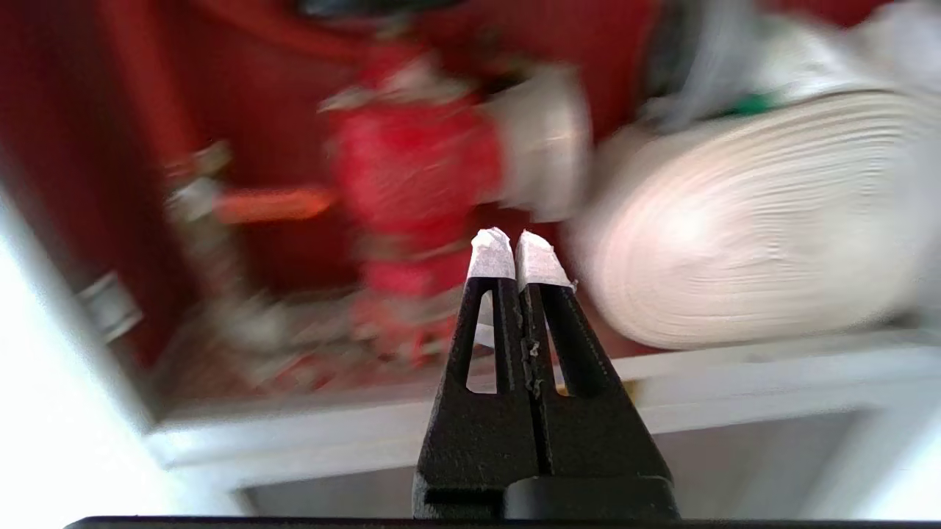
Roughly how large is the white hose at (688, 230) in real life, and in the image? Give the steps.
Real span ≈ 23.9 cm
Opposite edges: (571, 245), (903, 204)
Span in the image = √((903 - 571)² + (245 - 204)²) = 335 px
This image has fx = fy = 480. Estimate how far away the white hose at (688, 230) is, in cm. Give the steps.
Distance from the camera = focal length × real span / span in the image = 480 × 23.9 / 335 = 34.2 cm
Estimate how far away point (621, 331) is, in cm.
38.5
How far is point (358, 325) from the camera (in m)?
0.393
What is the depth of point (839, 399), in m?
0.402
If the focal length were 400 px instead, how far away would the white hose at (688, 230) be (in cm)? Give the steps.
Distance from the camera = focal length × real span / span in the image = 400 × 23.9 / 335 = 28.5 cm
